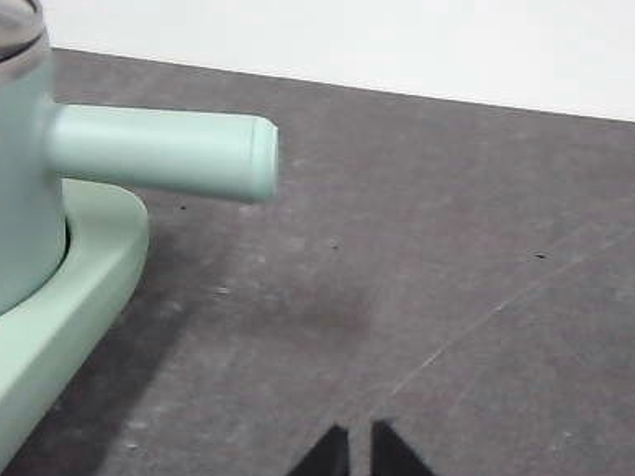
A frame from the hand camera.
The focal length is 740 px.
the spot at pixel [228, 25] ↔ the grey table at pixel [606, 342] distance:
504mm
the spot at pixel [611, 12] ↔ the spot at pixel [130, 437] distance:
577mm
the spot at pixel [108, 334] ↔ the spot at pixel [490, 89] distance:
487mm
the spot at pixel [419, 87] ↔ the spot at pixel [30, 54] distance:
517mm
the grey table at pixel [606, 342] distance from viewpoint:
380mm
distance from camera to the spot at pixel [130, 437]:
300mm
closer to viewer the spot at pixel [419, 87] vs the spot at pixel [108, 334]:
the spot at pixel [108, 334]
camera depth of the spot at pixel [228, 25]:
738mm
